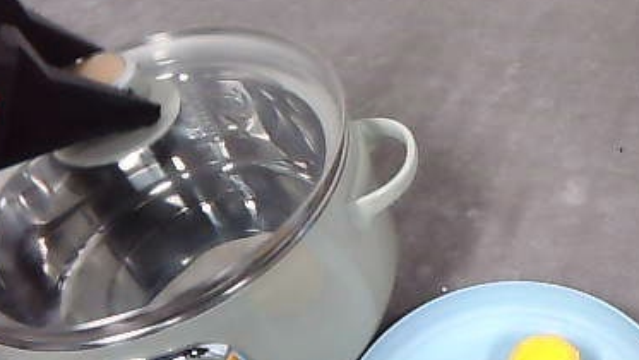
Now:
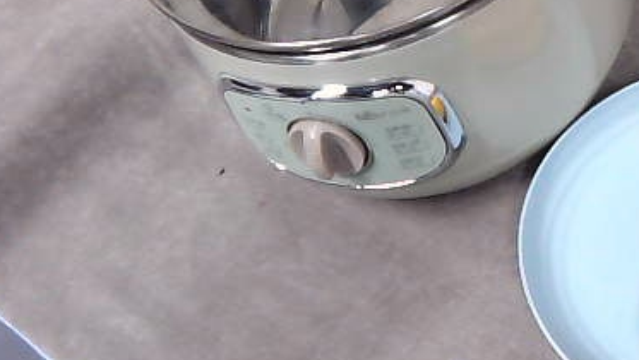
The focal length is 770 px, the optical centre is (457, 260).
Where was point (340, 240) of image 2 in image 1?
out of view
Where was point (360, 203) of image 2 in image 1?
out of view
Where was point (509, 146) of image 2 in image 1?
out of view
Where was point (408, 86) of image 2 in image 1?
[203, 350]
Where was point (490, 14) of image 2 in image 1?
[270, 279]
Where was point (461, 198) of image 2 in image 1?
out of view
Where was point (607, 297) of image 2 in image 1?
out of view
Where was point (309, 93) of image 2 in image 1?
out of view
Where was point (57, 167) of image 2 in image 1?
out of view
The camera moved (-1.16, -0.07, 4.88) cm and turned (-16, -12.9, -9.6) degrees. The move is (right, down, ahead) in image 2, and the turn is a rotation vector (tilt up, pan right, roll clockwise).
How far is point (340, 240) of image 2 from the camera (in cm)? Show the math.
Same point in image 1: out of view, so can't triangulate
Depth ≈ 45.2 cm
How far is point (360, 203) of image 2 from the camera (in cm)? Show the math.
Same point in image 1: out of view, so can't triangulate
Depth ≈ 46.0 cm
